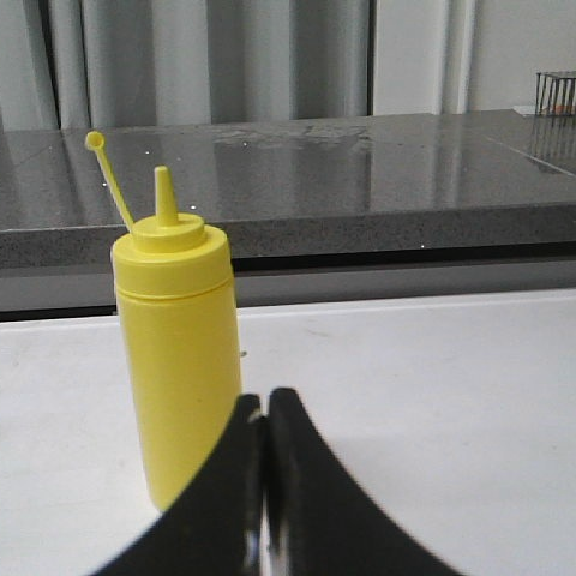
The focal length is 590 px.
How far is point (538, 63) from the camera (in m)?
1.093
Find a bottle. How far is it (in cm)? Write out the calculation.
Position in the image: (172, 270)
Edge pixels: (120, 322), (234, 301)
Size in pixels = √((234 − 120)² + (322 − 301)²) = 116 px
Physical size ≈ 5.6 cm
Depth = focal length × physical size / size in pixels = 590 × 5.6 / 116 = 28.5 cm
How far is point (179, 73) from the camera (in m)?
1.151
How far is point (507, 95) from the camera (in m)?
1.110
